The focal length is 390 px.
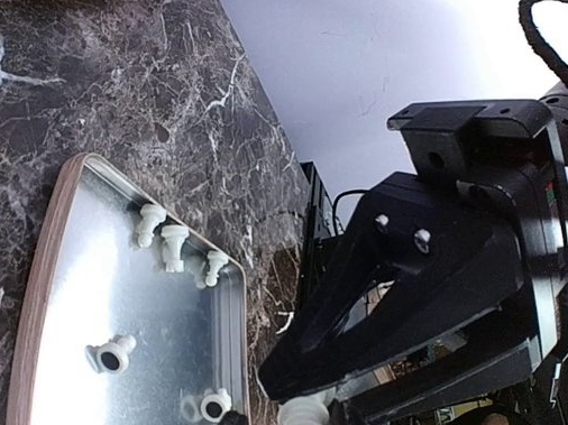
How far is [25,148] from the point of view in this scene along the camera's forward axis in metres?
0.15

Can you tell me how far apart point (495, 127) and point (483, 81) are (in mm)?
566

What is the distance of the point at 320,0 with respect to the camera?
0.50 m

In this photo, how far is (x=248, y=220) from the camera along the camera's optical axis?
14.56 inches

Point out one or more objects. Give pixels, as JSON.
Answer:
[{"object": "tray", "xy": [51, 286]}]

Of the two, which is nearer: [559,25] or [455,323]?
[455,323]

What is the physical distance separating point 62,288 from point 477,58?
622 millimetres

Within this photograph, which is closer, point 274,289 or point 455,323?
point 455,323

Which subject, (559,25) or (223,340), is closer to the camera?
(223,340)

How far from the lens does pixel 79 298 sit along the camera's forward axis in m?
0.16

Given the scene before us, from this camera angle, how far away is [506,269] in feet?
0.28

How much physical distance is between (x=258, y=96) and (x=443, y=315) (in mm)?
461

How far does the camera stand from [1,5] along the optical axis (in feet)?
0.47

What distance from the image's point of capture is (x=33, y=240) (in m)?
0.15

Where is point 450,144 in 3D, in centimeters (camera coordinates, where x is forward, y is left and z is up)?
(9.9, -4.6, 1.9)

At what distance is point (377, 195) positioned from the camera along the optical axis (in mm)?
129

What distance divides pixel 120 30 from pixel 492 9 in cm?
52.8

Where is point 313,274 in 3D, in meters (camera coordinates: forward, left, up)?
(0.484, -0.038, -0.078)
